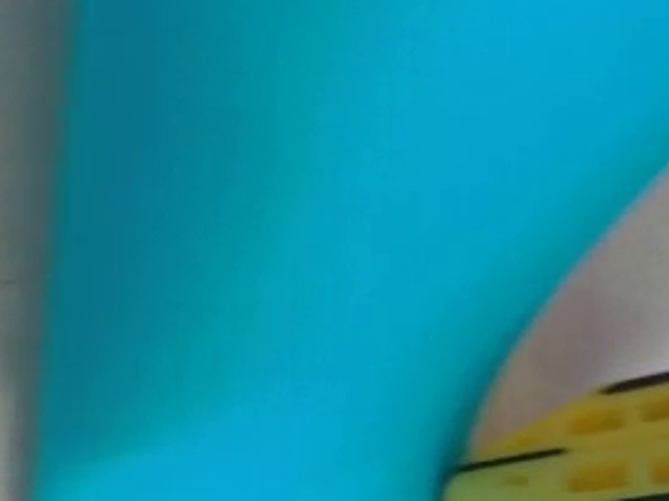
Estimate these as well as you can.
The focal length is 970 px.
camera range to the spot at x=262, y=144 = 13.1 centimetres.
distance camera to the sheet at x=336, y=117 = 14.0 centimetres.
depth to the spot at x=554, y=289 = 20.0 centimetres.
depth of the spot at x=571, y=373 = 21.4 centimetres.
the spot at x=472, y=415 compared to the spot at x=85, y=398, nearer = The spot at x=85, y=398.
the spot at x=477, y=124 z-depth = 16.4 centimetres.
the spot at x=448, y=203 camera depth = 16.4 centimetres.
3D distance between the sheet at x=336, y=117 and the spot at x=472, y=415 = 7.2 centimetres.
